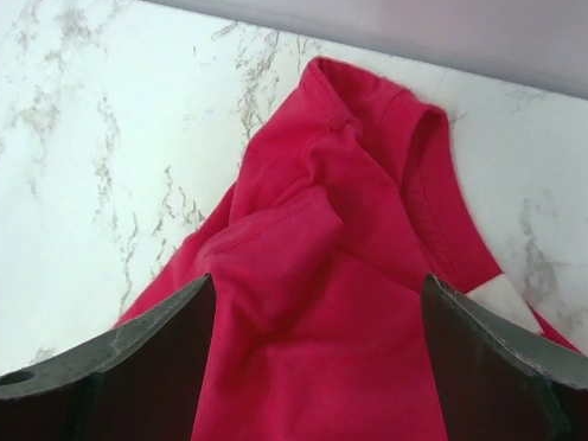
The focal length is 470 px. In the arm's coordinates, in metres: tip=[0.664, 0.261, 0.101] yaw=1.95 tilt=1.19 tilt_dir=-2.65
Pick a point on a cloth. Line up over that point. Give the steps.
Cloth: at (318, 414)
Going straight down, the gripper lands at: (353, 310)
Offset right in the picture ≈ -0.017 m
Offset up in the picture ≈ -0.042 m
Picture right, in the arm's axes = (cos(yaw), sin(yaw)) = (cos(1.95), sin(1.95)) = (-0.370, 0.929)
Picture up, in the arm's axes = (-sin(yaw), cos(yaw)) = (-0.929, -0.370)
Move = offset right × picture right + offset up × picture up = -0.017 × (-0.370, 0.929) + (-0.042) × (-0.929, -0.370) = (0.045, 0.000) m
Goal = tip + move = (0.664, 0.261) + (0.045, 0.000) = (0.709, 0.261) m
Distance to move = √(0.045² + 0.000²) = 0.045 m
Already lined up (within 0.02 m)? 0.045 ≥ 0.02, so no
